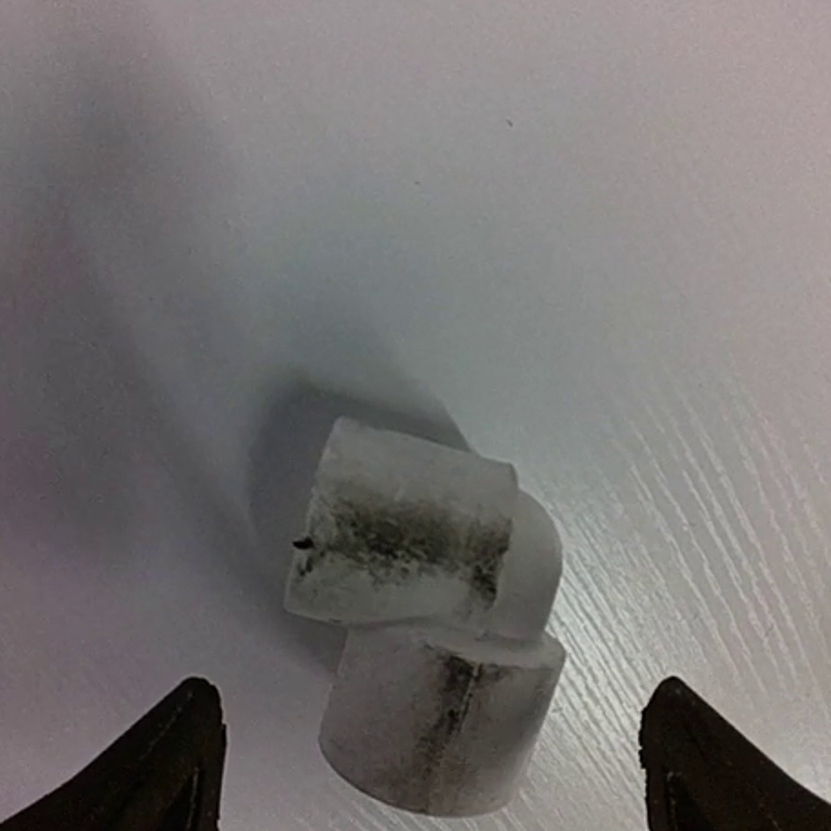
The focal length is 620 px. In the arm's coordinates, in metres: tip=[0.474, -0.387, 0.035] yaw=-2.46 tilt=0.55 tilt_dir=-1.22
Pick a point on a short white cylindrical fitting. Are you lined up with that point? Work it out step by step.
Short white cylindrical fitting: at (437, 711)
Where the gripper would land: (440, 710)
Gap right in the picture ≈ -0.003 m
Gap up in the picture ≈ 0.005 m
Picture right, in the arm's axes = (cos(yaw), sin(yaw)) = (cos(-2.46), sin(-2.46)) = (-0.777, -0.630)
Picture up, in the arm's axes = (-sin(yaw), cos(yaw)) = (0.630, -0.777)
Move = gap right * picture right + gap up * picture up = -0.003 * (-0.777, -0.630) + 0.005 * (0.630, -0.777) = (0.005, -0.002) m
Target = tip + move = (0.474, -0.387) + (0.005, -0.002) = (0.479, -0.389) m
Length of the move = sqrt(0.005^2 + (-0.002)^2) = 0.005 m
Lined up (within 0.02 m)? 0.005 < 0.02, so yes
